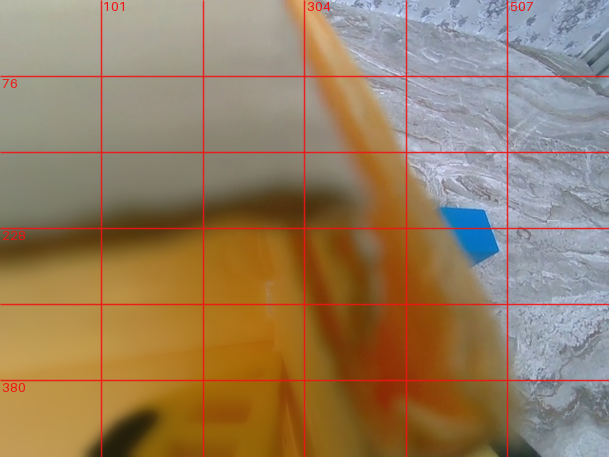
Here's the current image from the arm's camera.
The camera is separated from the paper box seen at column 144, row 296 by 13.5 cm.
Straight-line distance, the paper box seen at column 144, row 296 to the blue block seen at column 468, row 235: 19.5 cm.
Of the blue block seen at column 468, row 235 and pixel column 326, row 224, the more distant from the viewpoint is the blue block seen at column 468, row 235.
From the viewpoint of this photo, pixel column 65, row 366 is 12.1 cm away.
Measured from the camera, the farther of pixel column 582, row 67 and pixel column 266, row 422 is pixel column 582, row 67.
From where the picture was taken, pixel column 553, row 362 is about 25.0 cm away.
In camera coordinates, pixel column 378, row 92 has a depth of 33.2 cm.
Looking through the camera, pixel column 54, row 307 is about 12.6 cm away.
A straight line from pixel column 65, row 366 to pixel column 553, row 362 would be 28.3 cm long.
